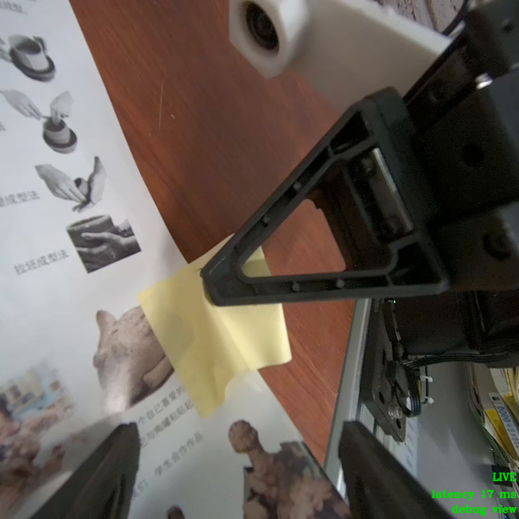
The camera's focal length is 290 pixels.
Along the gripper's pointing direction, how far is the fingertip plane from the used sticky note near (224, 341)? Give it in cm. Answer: 3.9 cm
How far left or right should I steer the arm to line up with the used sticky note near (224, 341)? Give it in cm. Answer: left by 0.9 cm
